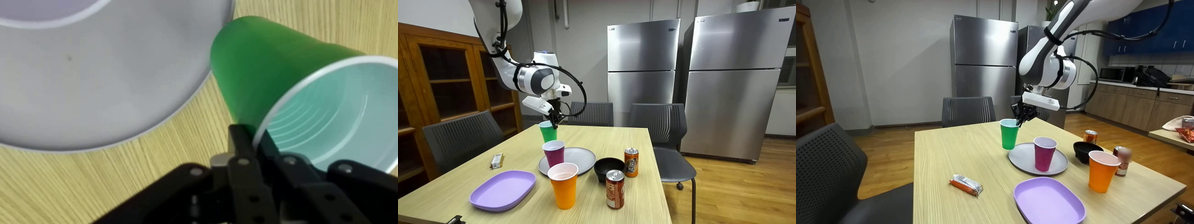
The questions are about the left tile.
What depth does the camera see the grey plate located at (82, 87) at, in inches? 11 inches
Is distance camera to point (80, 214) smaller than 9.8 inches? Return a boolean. False
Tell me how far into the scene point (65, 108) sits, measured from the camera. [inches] 12 inches
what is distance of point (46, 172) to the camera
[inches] 13 inches
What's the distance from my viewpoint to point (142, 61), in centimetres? 29 centimetres
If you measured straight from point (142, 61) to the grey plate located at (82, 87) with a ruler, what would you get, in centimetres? 6 centimetres
